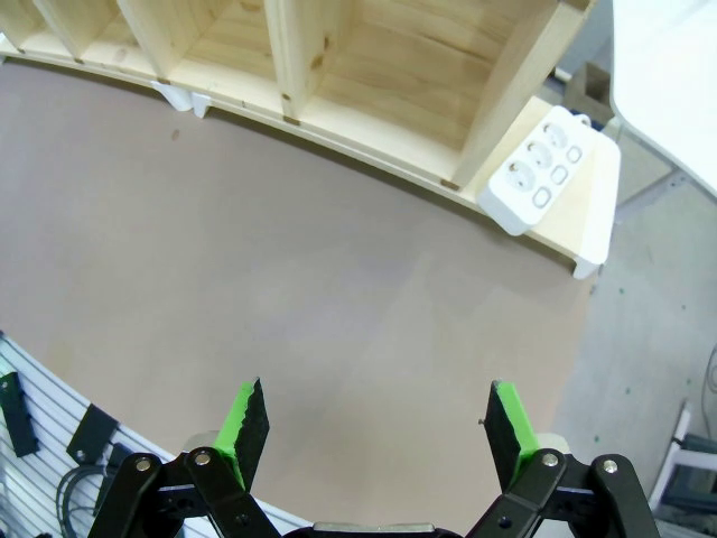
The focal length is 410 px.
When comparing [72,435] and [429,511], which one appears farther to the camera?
[72,435]

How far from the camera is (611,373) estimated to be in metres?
1.355

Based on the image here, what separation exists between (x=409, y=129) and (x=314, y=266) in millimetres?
189

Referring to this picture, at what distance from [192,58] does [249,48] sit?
2.99 inches

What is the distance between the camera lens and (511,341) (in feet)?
1.514

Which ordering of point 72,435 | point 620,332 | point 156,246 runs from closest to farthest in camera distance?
1. point 156,246
2. point 72,435
3. point 620,332

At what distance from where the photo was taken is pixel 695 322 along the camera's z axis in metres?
1.431

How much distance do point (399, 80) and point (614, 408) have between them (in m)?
1.499

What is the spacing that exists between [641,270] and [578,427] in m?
0.720

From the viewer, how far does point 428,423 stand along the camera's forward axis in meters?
0.434

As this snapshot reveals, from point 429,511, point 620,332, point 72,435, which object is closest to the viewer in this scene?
point 429,511

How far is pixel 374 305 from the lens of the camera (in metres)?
0.459

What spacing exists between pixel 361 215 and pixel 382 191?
0.042 meters

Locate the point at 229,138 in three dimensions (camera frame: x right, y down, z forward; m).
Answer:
(-0.170, -0.182, 0.492)

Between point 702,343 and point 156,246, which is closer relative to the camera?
point 156,246

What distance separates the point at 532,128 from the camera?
46.1 cm

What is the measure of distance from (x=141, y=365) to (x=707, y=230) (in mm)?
2378

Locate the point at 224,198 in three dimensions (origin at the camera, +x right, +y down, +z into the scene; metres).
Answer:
(-0.165, -0.097, 0.474)

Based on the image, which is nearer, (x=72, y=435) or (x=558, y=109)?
(x=558, y=109)

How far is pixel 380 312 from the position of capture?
0.458 meters

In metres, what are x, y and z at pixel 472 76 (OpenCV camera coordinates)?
(0.140, -0.250, 0.452)

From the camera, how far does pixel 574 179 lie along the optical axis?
1.490ft

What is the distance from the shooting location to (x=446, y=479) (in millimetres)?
421
